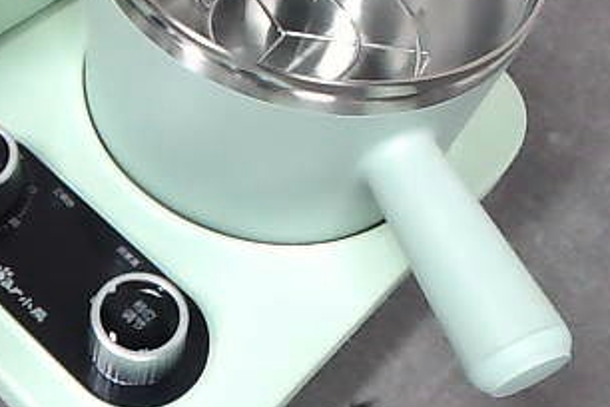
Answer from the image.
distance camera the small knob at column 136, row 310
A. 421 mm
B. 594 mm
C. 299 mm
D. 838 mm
C. 299 mm
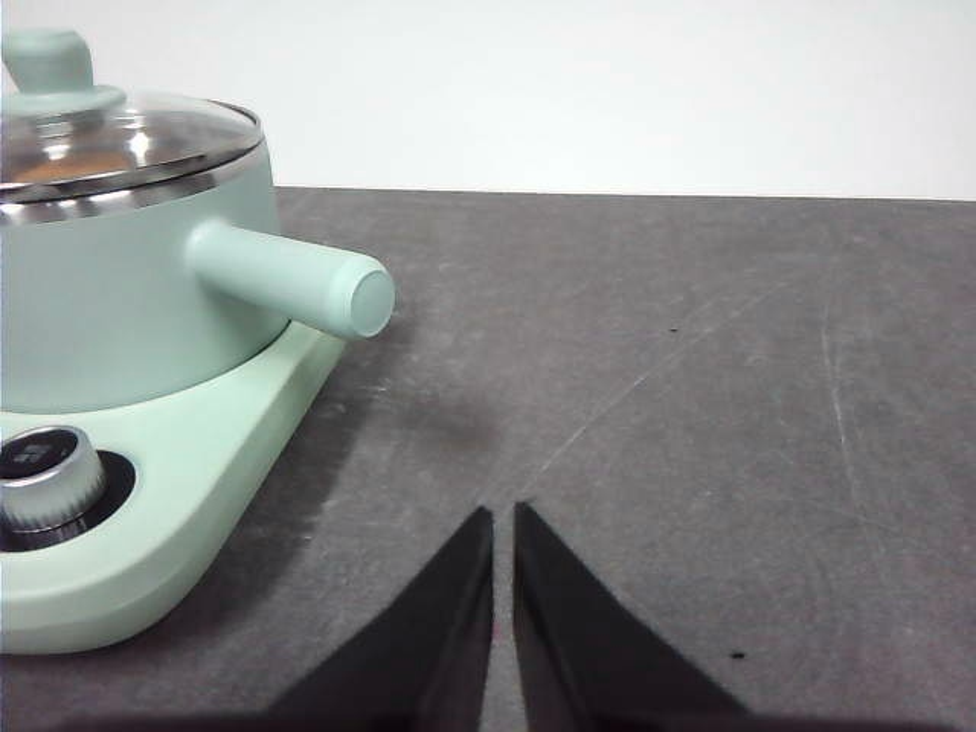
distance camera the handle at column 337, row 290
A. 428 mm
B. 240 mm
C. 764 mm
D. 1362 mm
B. 240 mm
